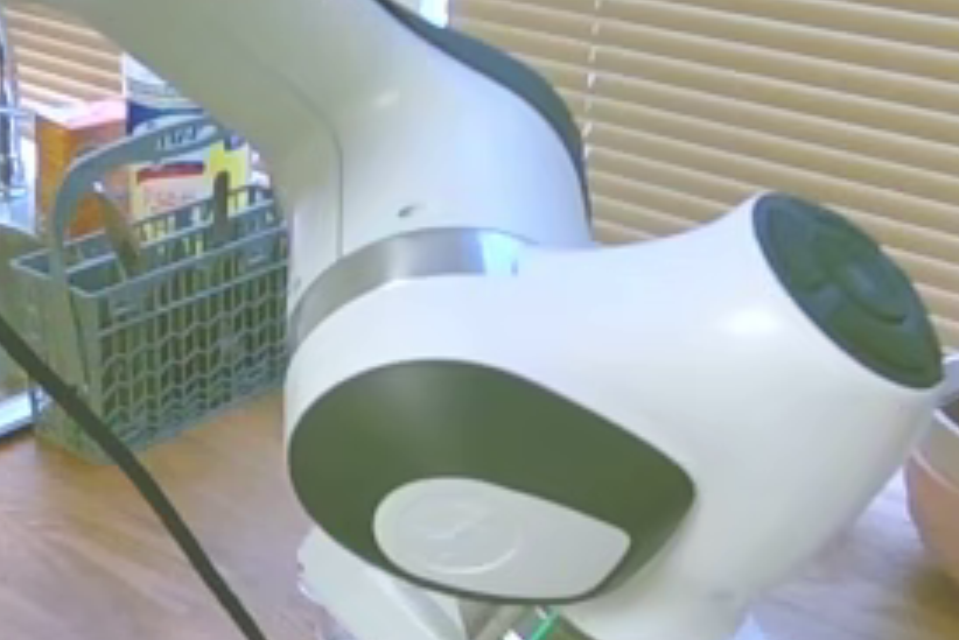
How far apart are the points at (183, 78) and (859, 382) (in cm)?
20.6
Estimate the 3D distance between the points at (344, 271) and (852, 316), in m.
0.131
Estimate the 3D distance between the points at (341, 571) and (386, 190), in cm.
19.2
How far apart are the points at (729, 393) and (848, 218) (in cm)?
6.8
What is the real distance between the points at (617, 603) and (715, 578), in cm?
3.2
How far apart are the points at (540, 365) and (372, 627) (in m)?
0.214
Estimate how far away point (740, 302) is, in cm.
34.4
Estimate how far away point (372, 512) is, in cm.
36.1
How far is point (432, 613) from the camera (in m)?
0.513
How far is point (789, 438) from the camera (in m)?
0.354
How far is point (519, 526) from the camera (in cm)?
35.9
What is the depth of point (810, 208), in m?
0.365
